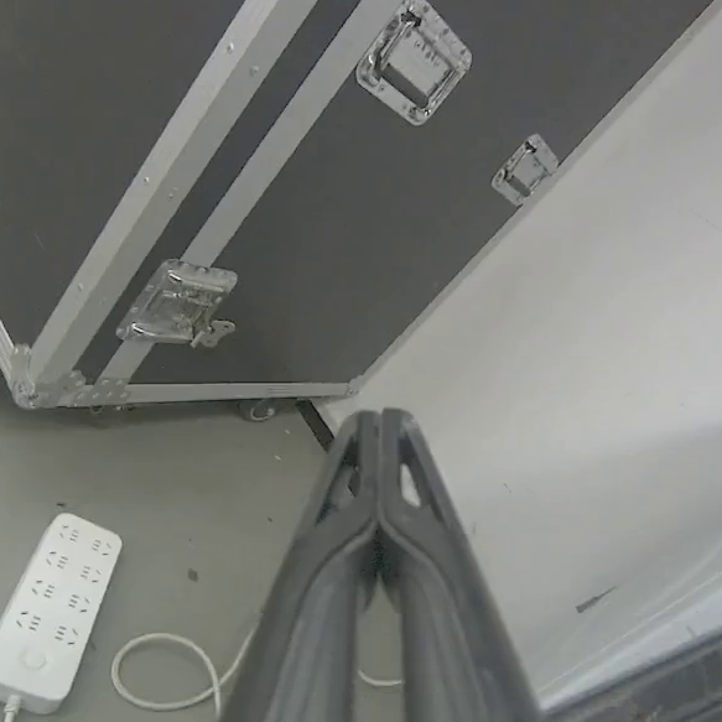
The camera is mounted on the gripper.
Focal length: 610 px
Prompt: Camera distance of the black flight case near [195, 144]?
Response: It's 66.6cm away.

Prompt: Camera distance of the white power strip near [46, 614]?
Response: It's 70.2cm away.

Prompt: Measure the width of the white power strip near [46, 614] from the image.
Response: Best guess: 9.9cm.

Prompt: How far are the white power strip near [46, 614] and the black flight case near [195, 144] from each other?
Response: Estimated: 57.0cm.

